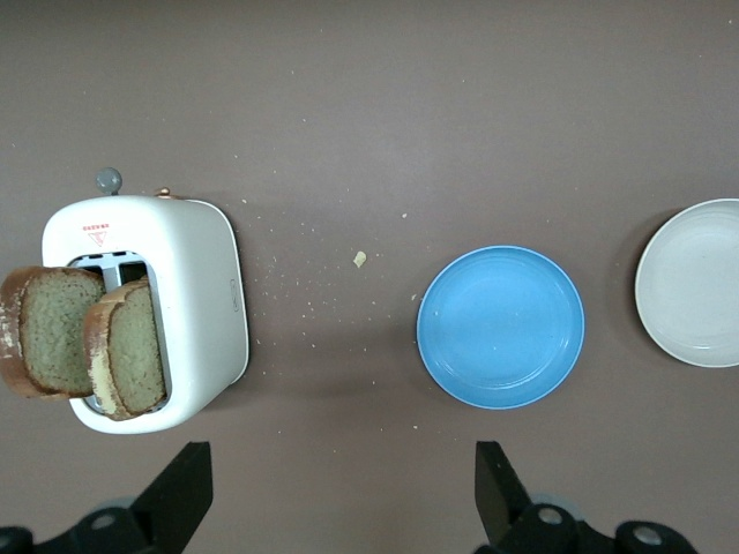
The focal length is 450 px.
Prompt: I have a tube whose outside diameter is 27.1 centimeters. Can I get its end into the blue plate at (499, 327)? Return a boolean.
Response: false

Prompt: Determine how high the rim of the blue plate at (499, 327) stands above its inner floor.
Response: 1.6 centimeters

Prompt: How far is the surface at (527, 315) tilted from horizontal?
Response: 3°

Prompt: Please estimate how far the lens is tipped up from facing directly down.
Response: 6°

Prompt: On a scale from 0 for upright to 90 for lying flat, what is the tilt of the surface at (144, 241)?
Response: 87°

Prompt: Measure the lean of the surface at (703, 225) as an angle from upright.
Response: 84°

